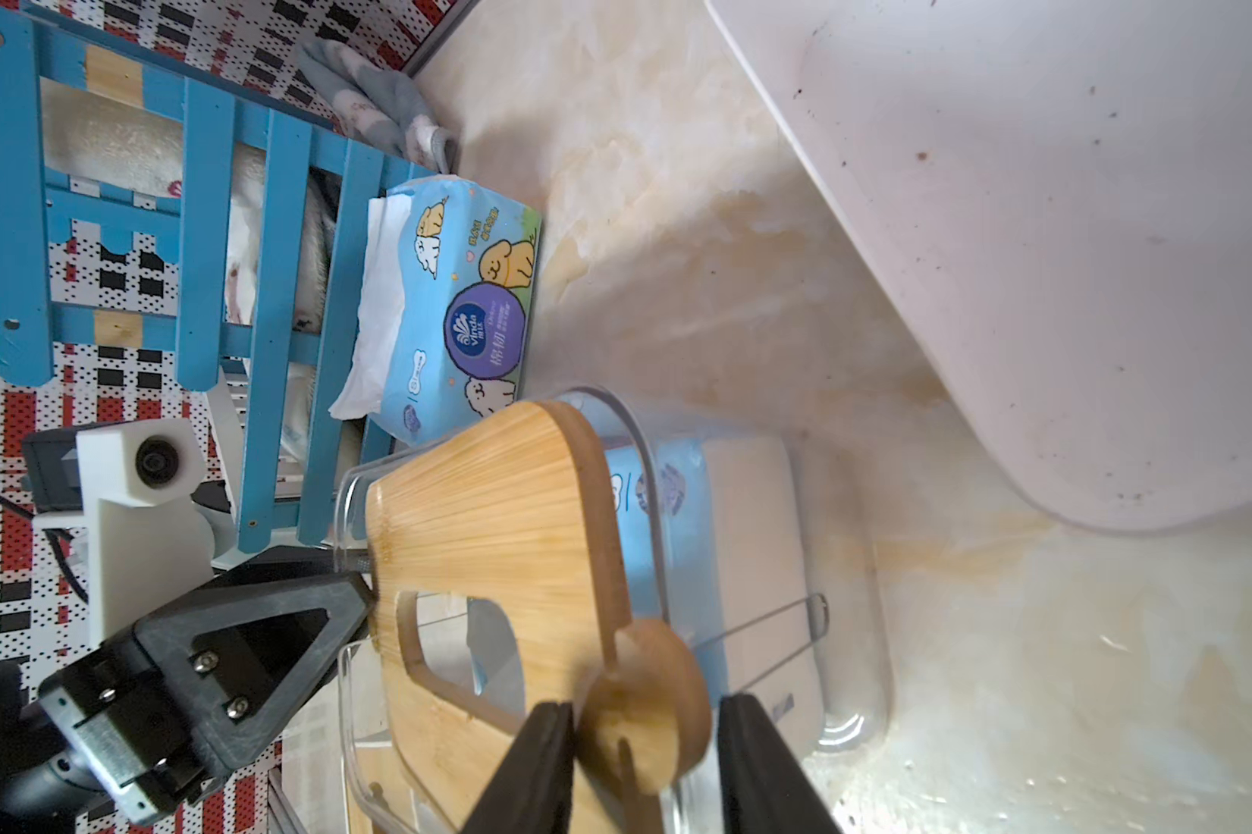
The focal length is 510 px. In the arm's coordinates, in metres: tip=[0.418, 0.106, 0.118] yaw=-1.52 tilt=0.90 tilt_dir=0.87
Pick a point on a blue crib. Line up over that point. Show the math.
Blue crib: pixel (81, 51)
Where the gripper would land: (643, 737)
Gap right in the picture ≈ -0.281 m
Gap up in the picture ≈ 0.238 m
Picture right, in the arm's axes = (cos(yaw), sin(yaw)) = (cos(-1.52), sin(-1.52)) = (0.051, -0.999)
Picture up, in the arm's axes = (-sin(yaw), cos(yaw)) = (0.999, 0.051)
Move = gap right * picture right + gap up * picture up = -0.281 * (0.051, -0.999) + 0.238 * (0.999, 0.051) = (0.223, 0.293) m
Goal = tip + move = (0.418, 0.106) + (0.223, 0.293) = (0.641, 0.399) m
Length of the move = sqrt(0.223^2 + 0.293^2) = 0.368 m
Lined up already (within 0.02 m)? 0.368 >= 0.02, so no
